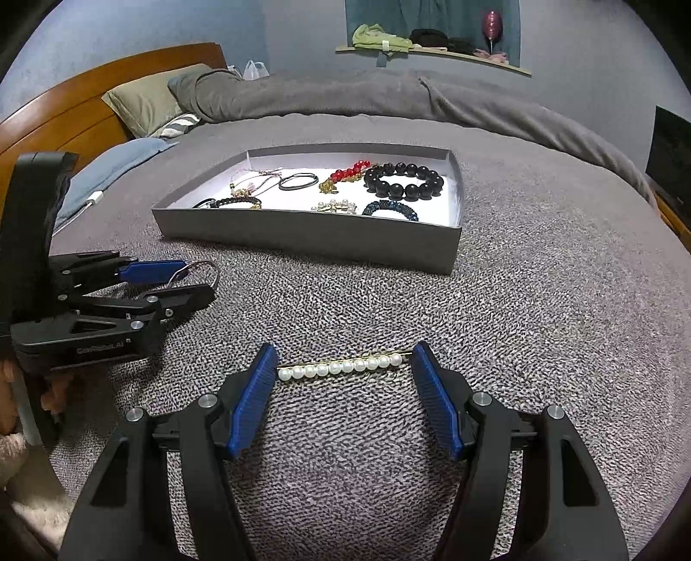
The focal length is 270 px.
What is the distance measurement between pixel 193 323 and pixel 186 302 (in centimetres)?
1.4

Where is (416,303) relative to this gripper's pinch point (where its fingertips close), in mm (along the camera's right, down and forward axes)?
(41, -25, 18)

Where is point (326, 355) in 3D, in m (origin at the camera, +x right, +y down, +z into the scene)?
(-0.008, 0.036, 0.127)

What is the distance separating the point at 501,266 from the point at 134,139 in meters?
1.41

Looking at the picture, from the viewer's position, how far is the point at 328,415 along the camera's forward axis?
104mm

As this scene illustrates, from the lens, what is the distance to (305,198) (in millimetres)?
268

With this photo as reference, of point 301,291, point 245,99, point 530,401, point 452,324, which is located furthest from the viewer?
point 245,99

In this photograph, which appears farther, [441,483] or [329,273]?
[329,273]

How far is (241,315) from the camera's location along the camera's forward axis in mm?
151

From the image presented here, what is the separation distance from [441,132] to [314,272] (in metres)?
0.50

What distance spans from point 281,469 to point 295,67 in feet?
8.71

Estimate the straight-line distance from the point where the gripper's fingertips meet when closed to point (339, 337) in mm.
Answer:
11

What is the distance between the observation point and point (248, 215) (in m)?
0.18

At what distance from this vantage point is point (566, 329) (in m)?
0.12

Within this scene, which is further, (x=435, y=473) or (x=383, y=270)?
(x=383, y=270)

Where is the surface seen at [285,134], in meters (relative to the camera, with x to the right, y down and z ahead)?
(-0.129, -0.340, 0.532)

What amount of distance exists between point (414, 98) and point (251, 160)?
0.51 meters

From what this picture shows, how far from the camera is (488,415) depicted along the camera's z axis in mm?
64

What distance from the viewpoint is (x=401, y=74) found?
90.2cm

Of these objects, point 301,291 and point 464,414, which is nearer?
point 464,414

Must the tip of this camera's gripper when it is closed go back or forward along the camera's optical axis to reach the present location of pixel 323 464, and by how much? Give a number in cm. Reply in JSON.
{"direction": "back", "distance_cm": 4.0}

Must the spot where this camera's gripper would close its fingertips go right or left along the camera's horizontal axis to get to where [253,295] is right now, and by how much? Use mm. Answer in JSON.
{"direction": "left", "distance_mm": 58}

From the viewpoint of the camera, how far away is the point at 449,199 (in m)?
0.23

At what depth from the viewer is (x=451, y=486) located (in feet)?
0.25

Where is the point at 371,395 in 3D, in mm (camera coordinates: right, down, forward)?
(13, 49, 109)

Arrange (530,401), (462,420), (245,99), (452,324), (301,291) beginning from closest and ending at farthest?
(462,420)
(530,401)
(452,324)
(301,291)
(245,99)

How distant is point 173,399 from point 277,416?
0.06 metres
